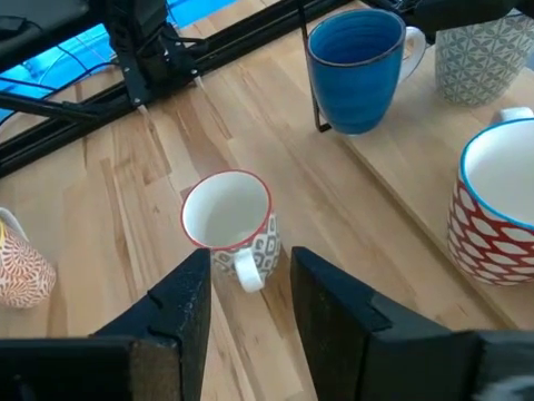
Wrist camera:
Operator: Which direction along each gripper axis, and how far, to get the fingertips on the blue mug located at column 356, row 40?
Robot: right 5.1 inches, up 3.2 inches, forward 12.1 inches
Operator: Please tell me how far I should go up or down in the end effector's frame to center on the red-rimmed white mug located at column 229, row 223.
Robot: down 3.8 inches
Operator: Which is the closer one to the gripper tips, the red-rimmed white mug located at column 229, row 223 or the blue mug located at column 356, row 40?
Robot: red-rimmed white mug
